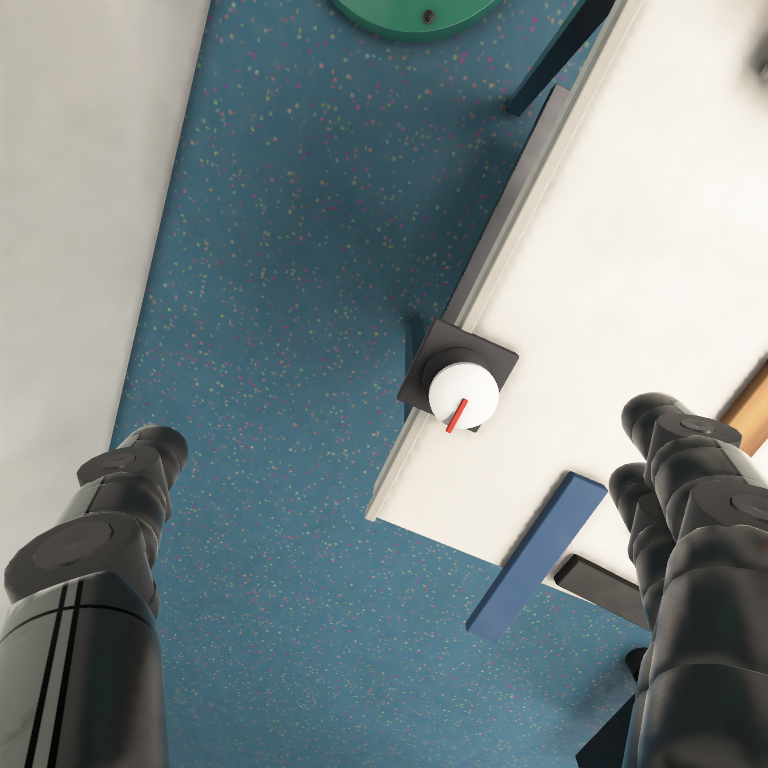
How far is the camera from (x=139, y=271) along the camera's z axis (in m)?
1.069

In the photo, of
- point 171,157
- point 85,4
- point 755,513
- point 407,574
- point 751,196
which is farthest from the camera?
point 407,574

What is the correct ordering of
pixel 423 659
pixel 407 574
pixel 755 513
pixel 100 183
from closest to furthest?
1. pixel 755 513
2. pixel 100 183
3. pixel 407 574
4. pixel 423 659

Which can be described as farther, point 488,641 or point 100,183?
point 488,641

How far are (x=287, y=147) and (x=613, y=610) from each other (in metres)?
1.099

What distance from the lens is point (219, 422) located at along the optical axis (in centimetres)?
125.1

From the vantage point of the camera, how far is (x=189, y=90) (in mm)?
965

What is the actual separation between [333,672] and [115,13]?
1976 millimetres

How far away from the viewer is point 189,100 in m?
0.976

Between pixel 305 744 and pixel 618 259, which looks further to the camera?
pixel 305 744

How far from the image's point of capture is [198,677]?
1.623 m

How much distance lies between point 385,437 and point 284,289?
0.518 m

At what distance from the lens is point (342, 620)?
1.485 meters

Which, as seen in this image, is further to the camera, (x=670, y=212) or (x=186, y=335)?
(x=186, y=335)

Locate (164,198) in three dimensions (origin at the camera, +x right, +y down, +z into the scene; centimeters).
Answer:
(-56.2, -47.5, 104.3)

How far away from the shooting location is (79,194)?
2.572ft

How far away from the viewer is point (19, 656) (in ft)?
0.177

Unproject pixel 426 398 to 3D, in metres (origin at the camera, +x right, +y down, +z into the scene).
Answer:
(0.033, 0.011, 0.316)

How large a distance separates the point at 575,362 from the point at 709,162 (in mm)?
150

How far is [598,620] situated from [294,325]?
143.4 centimetres

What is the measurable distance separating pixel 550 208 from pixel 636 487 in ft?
0.737

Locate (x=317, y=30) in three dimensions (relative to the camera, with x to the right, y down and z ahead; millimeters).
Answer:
(-150, -797, 918)

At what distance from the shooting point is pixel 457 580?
1398 millimetres
